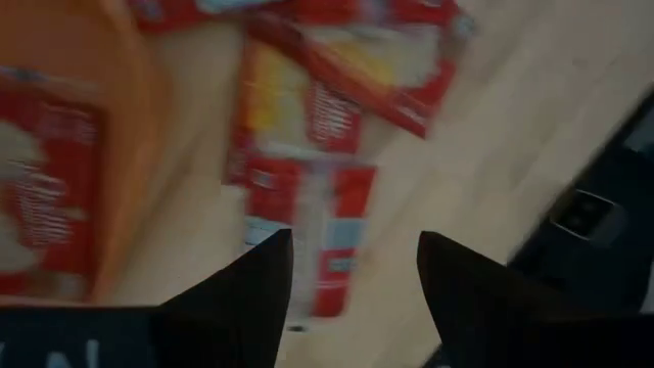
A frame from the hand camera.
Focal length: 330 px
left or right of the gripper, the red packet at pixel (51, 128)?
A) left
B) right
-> A
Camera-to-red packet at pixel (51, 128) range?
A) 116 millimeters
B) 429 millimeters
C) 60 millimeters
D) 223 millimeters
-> D
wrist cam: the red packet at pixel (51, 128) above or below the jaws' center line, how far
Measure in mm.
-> up by 17 millimeters
